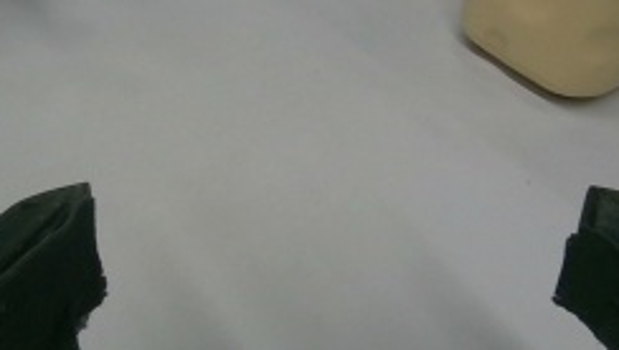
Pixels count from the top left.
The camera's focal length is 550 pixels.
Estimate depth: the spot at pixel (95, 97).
0.238 metres

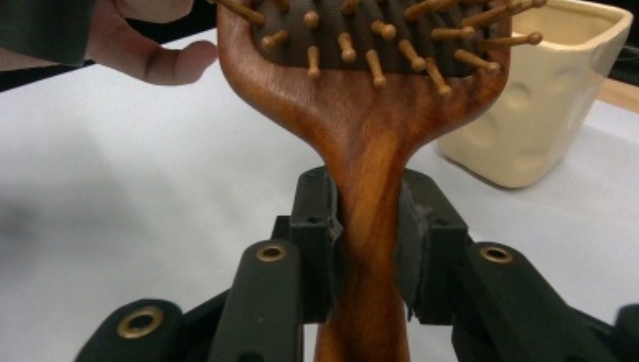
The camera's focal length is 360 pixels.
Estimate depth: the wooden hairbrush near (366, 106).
0.080 metres

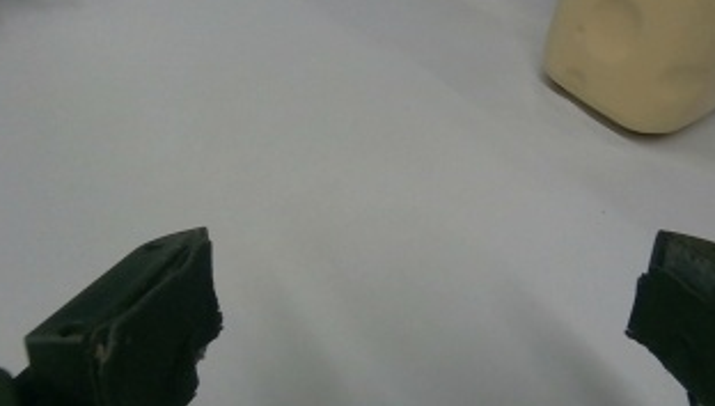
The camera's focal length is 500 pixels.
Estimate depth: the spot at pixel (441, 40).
0.302 metres

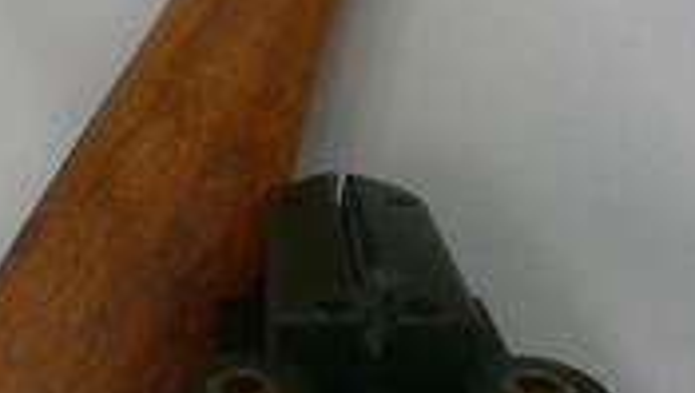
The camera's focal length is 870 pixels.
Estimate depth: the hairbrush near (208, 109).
0.089 metres

